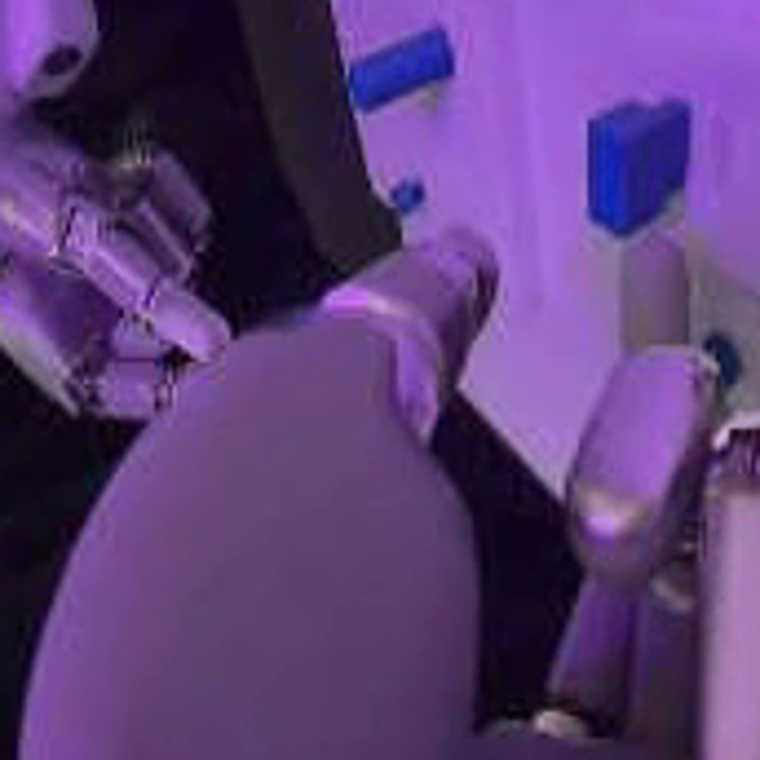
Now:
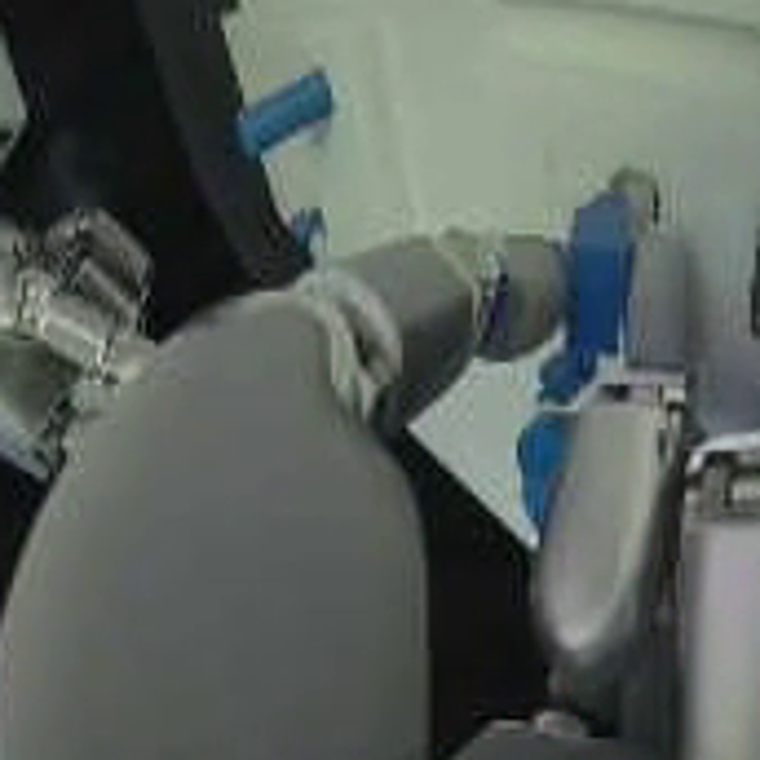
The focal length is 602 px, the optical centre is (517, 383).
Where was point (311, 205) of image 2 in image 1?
[413, 174]
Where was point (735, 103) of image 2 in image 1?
out of view
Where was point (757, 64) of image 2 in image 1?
out of view
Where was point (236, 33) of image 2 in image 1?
out of view
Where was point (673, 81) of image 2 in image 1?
out of view
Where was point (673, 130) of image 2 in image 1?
out of view
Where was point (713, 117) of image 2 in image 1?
out of view
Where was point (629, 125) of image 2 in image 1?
out of view
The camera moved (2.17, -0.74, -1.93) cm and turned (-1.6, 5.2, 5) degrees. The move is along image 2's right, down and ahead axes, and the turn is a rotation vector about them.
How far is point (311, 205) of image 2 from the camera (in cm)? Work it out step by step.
Same point in image 1: (413, 174)
Lens distortion: too large to triangulate
Estimated depth: about 27.8 cm
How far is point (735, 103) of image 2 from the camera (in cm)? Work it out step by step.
Same point in image 1: out of view, so can't triangulate
Estimated depth: about 10.6 cm
